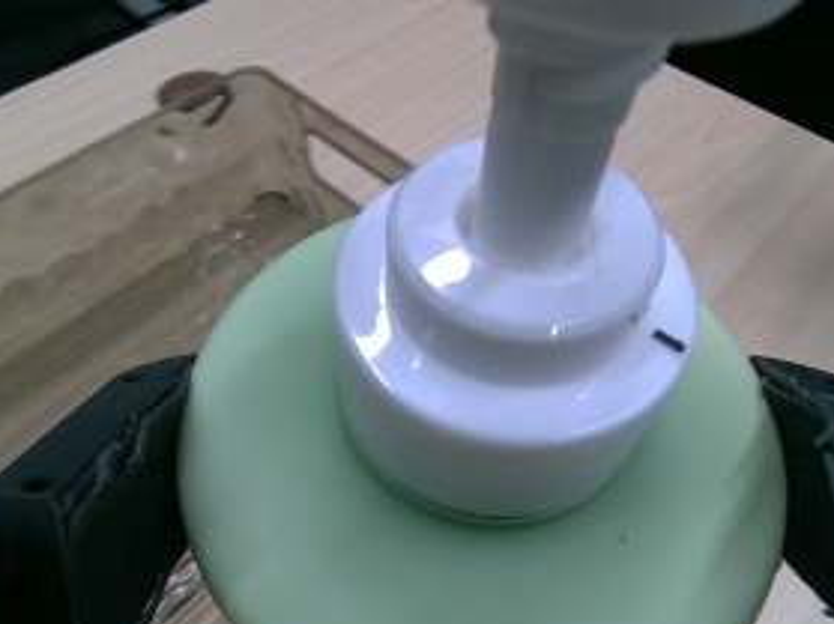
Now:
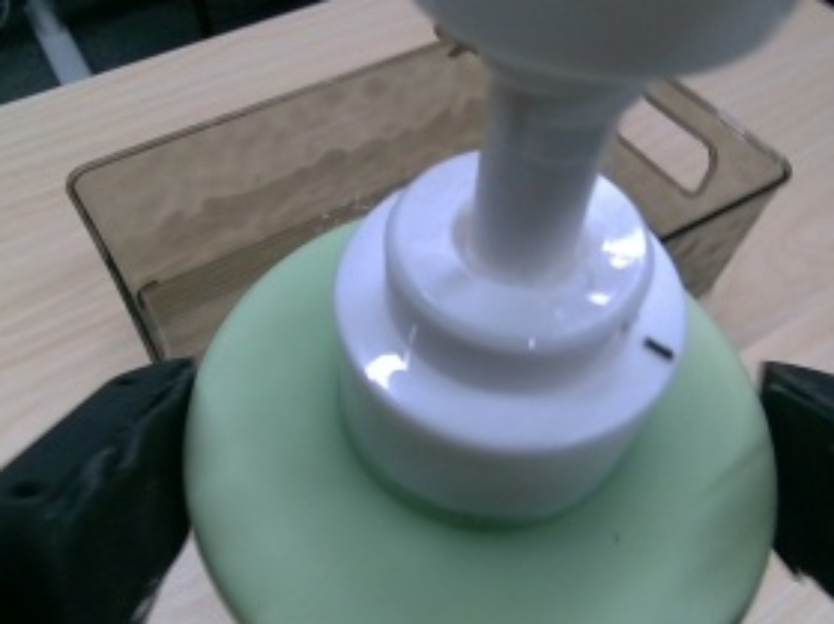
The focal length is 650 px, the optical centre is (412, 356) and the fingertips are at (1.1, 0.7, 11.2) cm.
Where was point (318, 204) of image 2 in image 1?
[19, 338]
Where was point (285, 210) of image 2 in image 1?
out of view
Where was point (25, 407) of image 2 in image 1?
out of view
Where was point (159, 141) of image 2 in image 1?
out of view
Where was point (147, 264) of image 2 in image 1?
out of view
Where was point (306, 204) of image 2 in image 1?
[2, 343]
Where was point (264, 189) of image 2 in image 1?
out of view
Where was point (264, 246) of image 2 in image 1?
out of view
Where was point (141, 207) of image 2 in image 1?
out of view
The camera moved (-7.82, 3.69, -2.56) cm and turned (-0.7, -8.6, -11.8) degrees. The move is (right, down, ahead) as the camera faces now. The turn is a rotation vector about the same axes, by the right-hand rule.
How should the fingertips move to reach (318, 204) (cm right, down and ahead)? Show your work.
Same point in image 1: (19, 338)
Lens distortion: small
With the camera's turn undone = (19, 338) rotated by (0.7, 8.6, 11.8) degrees = (153, 267)
Disparity in x = 153 - 318 = -165 px
Pixels from centre = 153 - 412 = -259 px
Depth = (focal length · move right - pixels from centre · move ahead) / disparity = (650 · (-7.82) - (-259) · (-2.56)) / (-165) = (-5083 - 663.04) / (-165) = -5746.04 / (-165) = 34.8 cm
Right of the camera = (x - centre x) · depth / focal length = (318 - 412) · 34.8 / 650 = -5.0 cm
Down from the camera = (y - centre y) · depth / focal length = (204 - 356) · 34.8 / 650 = -8.1 cm
Offset = (right, down, depth) - fingertips = (-5.0, -8.1, 34.8) - (1.1, 0.7, 11.2) = (-6.1, -8.8, 23.6) cm
Would closing now pinch that exact spot? no
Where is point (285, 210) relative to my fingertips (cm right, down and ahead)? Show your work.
Same point in image 1: out of view, so can't triangulate
Depth ≈ 33.6 cm
Right of the camera = (x - centre x) · depth / focal length = (285 - 412) · 33.6 / 650 = -6.6 cm
Down from the camera = (y - centre y) · depth / focal length = (210 - 356) · 33.6 / 650 = -7.5 cm
Offset = (right, down, depth) - fingertips = (-6.6, -7.5, 33.6) - (1.1, 0.7, 11.2) = (-7.7, -8.2, 22.4) cm
Would closing now pinch that exact spot? no
